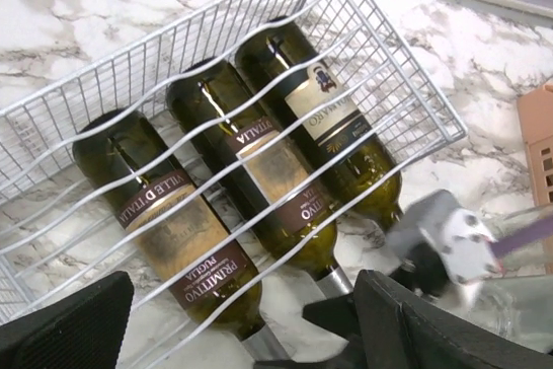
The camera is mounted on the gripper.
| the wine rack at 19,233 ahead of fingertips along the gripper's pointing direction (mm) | 170 |
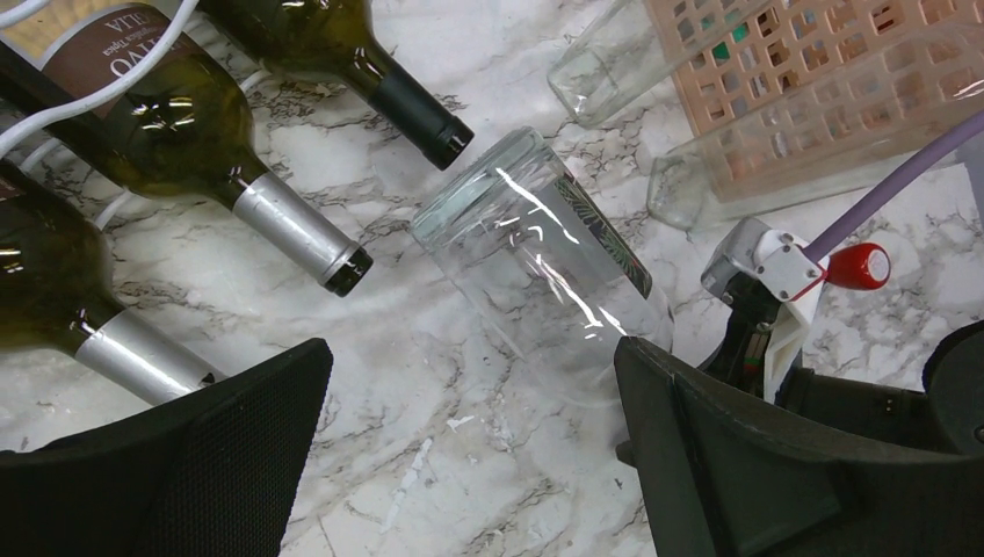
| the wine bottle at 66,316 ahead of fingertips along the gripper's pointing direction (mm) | 43 |
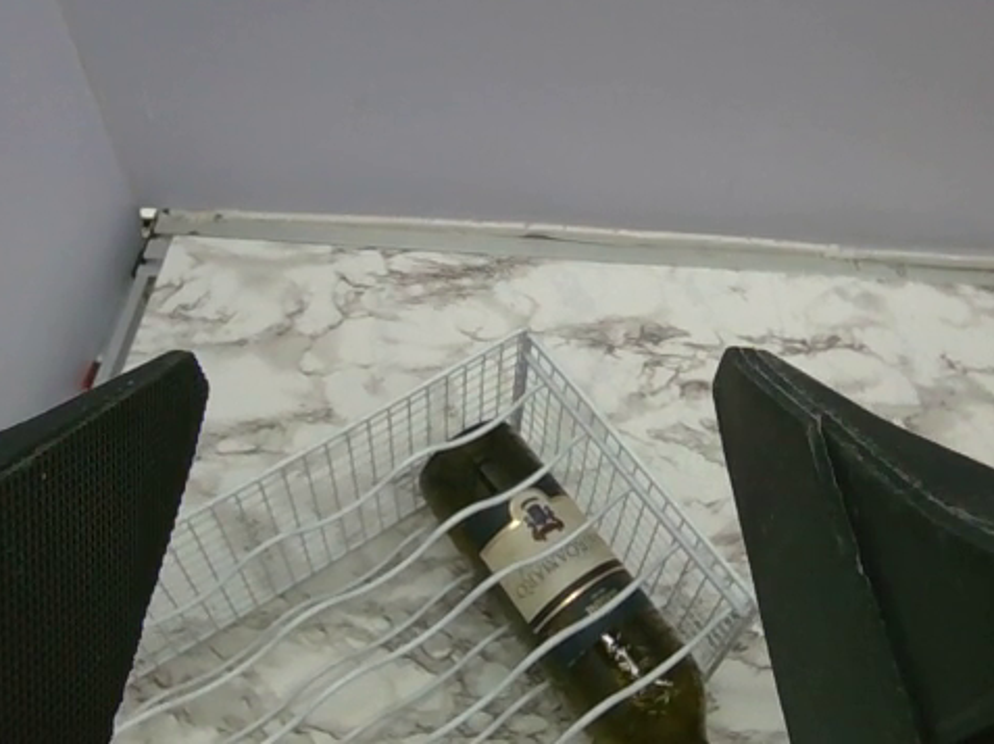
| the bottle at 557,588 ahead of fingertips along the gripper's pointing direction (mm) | 100 |
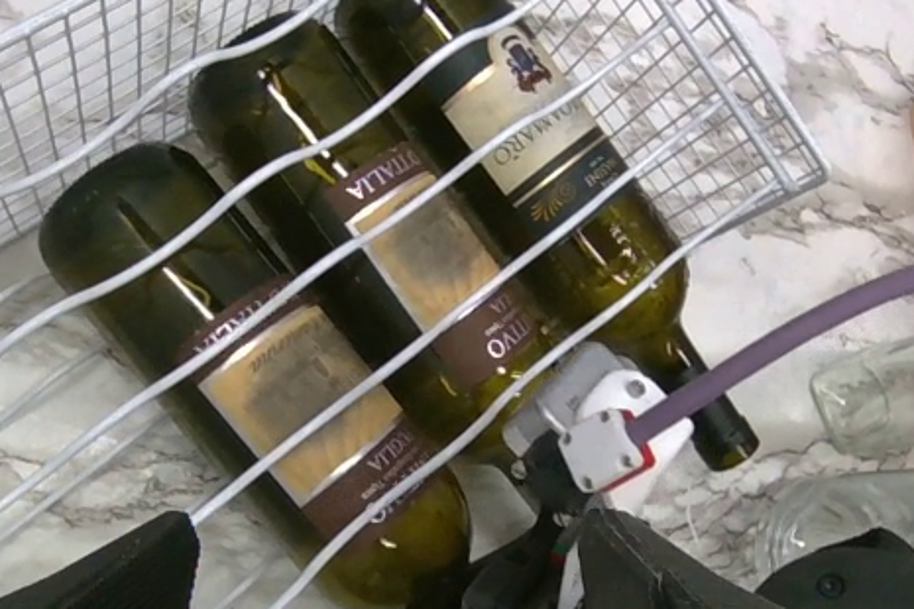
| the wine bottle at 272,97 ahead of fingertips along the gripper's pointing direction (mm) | 235 |
